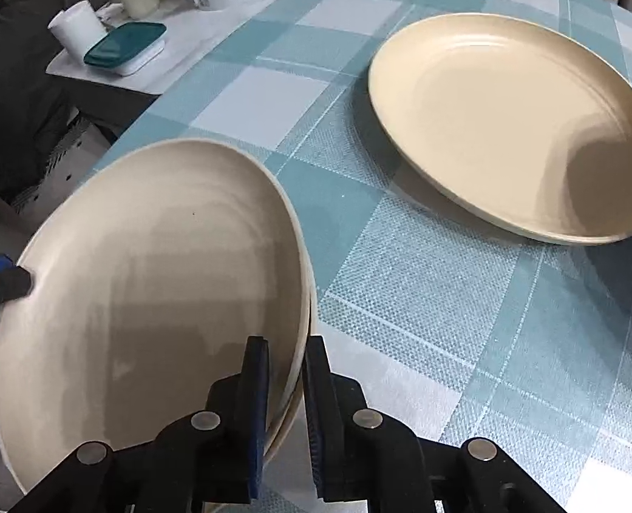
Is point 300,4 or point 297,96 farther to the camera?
point 300,4

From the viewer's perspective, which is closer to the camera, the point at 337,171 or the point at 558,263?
the point at 558,263

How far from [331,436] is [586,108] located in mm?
260

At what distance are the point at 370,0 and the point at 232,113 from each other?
0.194 metres

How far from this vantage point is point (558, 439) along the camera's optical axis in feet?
0.406

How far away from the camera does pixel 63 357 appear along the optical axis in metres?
0.165

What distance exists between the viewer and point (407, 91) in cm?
21.4

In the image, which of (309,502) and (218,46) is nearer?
(309,502)

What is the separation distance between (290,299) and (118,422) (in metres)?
0.102

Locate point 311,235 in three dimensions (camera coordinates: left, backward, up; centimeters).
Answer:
(0.2, -18.8, 1.1)

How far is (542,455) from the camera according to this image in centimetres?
12.2

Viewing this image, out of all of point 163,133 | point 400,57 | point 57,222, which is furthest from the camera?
point 163,133

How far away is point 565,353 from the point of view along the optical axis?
0.140 m

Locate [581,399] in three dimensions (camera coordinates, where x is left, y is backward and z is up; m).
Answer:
(-0.123, -0.129, -0.064)

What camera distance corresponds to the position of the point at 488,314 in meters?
0.155

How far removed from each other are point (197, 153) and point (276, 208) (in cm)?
5.8

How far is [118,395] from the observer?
0.150 m

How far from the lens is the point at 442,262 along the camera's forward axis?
0.170 meters

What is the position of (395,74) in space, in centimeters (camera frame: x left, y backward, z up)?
(-5.2, -21.2, 11.4)

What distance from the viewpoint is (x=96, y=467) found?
0.058m

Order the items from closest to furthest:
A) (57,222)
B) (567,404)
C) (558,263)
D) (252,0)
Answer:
(567,404)
(558,263)
(57,222)
(252,0)

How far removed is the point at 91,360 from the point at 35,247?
0.086m

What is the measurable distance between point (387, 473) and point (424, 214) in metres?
0.142
